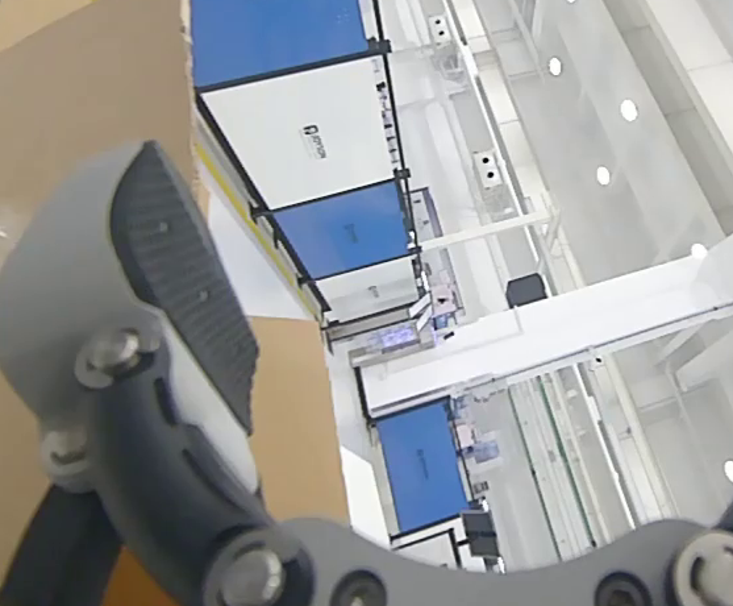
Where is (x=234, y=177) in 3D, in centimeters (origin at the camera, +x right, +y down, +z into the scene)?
(-85.3, -81.6, 422.1)

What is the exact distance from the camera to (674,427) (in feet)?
25.65

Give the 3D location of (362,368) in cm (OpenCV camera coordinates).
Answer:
(-1.9, 66.7, 707.8)

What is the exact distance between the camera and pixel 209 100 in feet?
11.38

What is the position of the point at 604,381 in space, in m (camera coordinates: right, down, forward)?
(3.033, 1.039, 8.063)

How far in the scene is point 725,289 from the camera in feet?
19.31

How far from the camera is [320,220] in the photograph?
492.1 centimetres

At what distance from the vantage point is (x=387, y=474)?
24.285 ft

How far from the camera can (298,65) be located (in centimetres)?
331.9

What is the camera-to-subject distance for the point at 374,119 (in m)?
3.85

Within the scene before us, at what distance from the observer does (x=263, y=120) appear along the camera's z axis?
3705 millimetres

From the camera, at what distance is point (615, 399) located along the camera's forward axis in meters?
8.03
